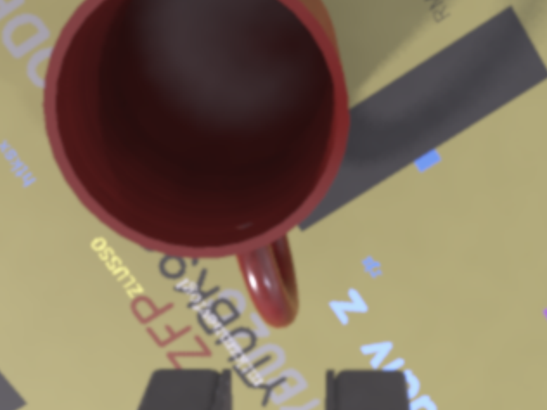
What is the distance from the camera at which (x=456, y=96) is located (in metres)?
0.344

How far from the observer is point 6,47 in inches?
13.57

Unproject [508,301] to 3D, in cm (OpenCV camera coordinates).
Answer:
(8.5, 3.5, 36.4)

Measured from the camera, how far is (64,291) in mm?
368

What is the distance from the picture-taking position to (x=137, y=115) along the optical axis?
0.345m

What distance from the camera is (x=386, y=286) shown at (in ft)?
1.194

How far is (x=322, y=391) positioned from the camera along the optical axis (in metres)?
0.377

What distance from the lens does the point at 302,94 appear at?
1.121ft

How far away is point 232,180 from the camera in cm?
33.0

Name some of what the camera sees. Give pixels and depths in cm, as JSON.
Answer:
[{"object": "mug", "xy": [203, 109], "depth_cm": 34.4}]
